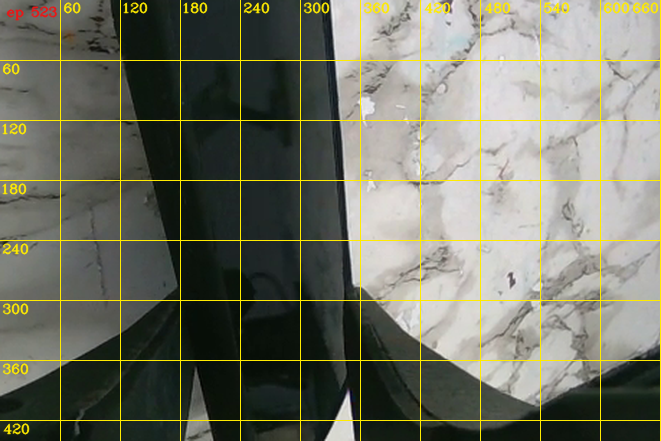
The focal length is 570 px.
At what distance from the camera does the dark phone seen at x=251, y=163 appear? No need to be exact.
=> 130mm.
